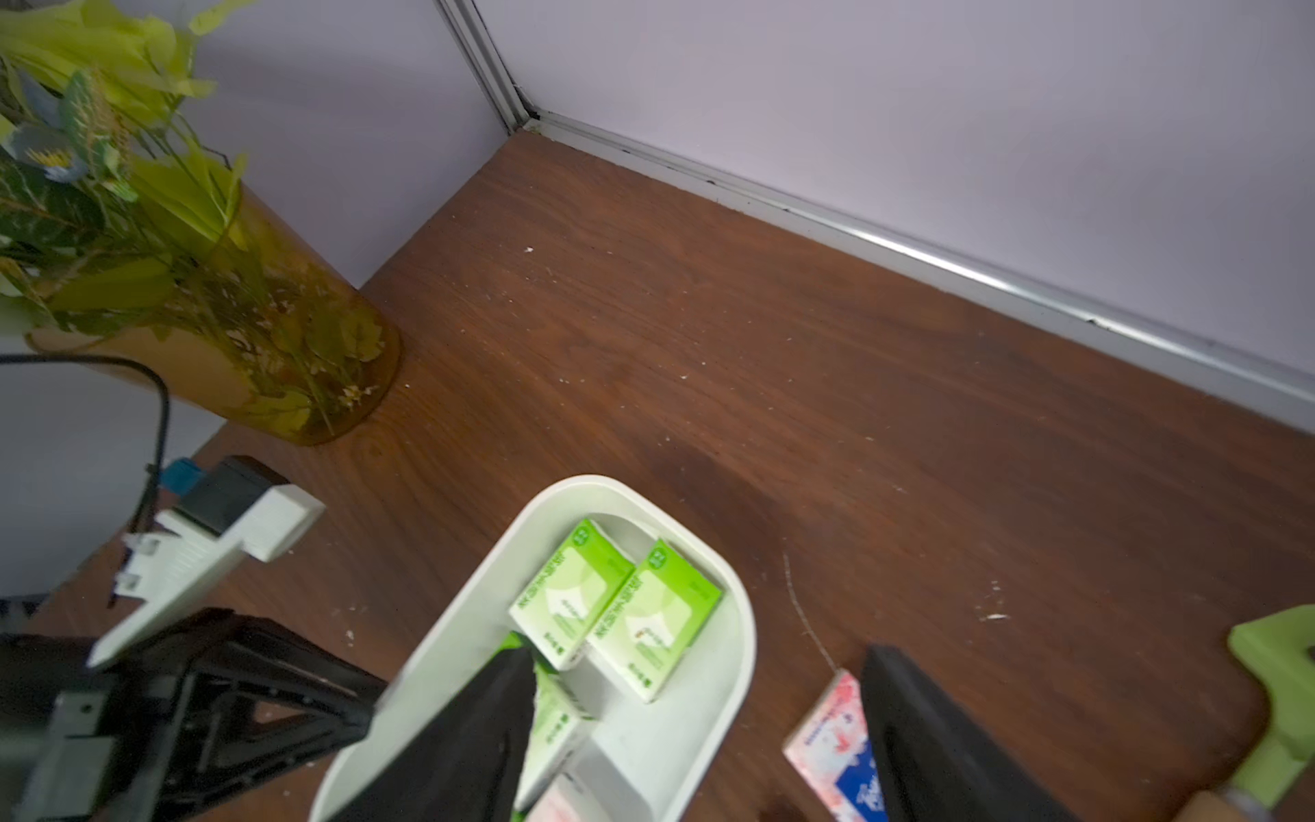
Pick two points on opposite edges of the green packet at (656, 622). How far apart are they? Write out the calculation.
Real span ≈ 5.2 cm
Edges: (617, 595), (689, 645)
Span in the image = √((689 - 617)² + (645 - 595)²) = 88 px
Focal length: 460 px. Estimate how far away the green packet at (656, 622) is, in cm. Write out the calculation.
Depth = focal length × real span / span in the image = 460 × 5.2 / 88 = 27.2 cm
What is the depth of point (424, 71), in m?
0.518
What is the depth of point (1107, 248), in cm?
28.7
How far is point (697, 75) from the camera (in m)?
0.389
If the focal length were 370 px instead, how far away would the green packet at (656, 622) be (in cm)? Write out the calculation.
Depth = focal length × real span / span in the image = 370 × 5.2 / 88 = 21.9 cm
